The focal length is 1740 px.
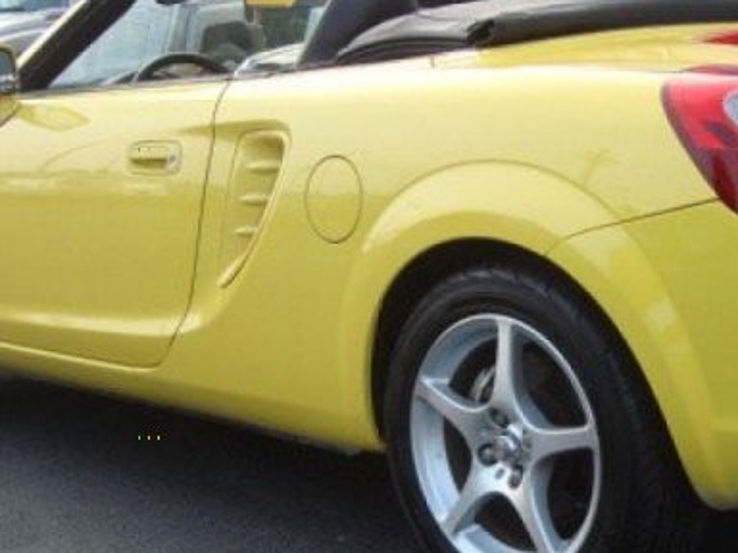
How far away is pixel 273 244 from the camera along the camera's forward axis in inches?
154

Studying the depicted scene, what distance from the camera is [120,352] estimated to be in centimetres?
445

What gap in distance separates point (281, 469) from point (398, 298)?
1.28 metres

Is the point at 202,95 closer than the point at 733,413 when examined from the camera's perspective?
No

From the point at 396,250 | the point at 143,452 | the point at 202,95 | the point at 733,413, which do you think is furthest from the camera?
the point at 143,452

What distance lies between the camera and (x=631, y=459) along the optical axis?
3.23 meters

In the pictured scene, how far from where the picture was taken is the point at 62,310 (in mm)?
4666

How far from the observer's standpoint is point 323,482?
4742 mm

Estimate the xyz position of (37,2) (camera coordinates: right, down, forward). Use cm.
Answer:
(-315, -261, 1712)

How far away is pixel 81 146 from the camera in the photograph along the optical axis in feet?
15.0

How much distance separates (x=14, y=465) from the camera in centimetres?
507

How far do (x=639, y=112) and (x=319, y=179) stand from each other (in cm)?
85

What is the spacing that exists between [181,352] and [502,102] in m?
1.17

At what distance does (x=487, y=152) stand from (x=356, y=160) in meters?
0.38

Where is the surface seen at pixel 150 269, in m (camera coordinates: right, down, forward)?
(-0.53, -0.02, 4.31)

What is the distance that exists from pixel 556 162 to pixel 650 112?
0.21 meters

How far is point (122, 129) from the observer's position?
445 cm

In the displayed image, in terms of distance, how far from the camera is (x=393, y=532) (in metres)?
4.27

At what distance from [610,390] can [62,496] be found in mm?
1983

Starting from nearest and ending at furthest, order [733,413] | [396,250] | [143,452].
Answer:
1. [733,413]
2. [396,250]
3. [143,452]

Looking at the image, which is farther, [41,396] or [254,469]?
[41,396]

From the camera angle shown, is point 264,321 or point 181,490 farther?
point 181,490

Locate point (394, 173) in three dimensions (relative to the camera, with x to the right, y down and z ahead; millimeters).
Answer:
(55, -214, 3648)
